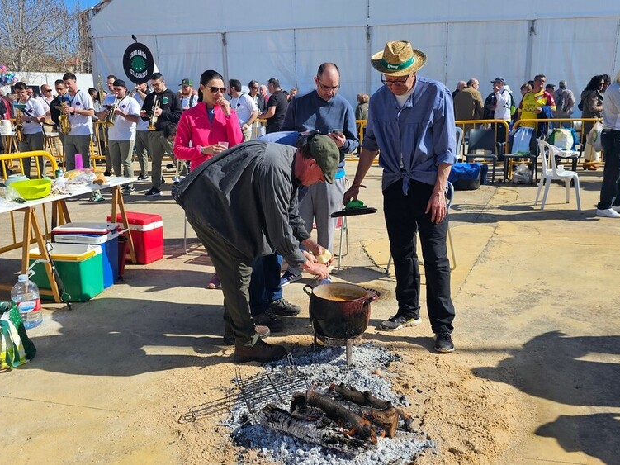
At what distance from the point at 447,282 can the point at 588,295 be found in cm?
179

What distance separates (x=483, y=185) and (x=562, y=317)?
21.9 feet

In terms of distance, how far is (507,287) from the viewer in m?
5.26

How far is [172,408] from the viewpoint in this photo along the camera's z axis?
3.40 meters

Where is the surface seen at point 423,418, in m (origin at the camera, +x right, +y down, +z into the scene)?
(0.65, 1.06, 3.20)

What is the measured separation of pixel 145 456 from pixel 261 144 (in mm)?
1891

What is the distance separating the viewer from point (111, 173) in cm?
1165

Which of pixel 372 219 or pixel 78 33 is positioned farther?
pixel 78 33

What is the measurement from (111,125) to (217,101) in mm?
5393

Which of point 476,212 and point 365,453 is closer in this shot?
point 365,453

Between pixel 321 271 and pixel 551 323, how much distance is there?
6.97 ft

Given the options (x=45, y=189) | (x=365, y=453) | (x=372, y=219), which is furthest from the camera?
(x=372, y=219)

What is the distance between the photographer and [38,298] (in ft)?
15.3

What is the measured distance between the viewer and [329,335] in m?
3.62

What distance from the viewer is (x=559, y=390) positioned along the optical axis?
11.4ft

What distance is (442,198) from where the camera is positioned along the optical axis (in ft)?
12.7

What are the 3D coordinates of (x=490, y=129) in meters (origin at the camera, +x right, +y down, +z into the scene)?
(3.73, -2.13, 11.51)

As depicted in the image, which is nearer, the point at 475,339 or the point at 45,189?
the point at 475,339

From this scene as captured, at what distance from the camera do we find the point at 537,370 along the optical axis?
12.3 ft

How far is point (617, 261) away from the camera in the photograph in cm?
589

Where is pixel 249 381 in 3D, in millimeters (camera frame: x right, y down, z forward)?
(-387, 963, 3637)

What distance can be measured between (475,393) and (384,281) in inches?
86.1

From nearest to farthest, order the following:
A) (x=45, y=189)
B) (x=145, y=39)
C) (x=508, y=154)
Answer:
(x=45, y=189) → (x=508, y=154) → (x=145, y=39)
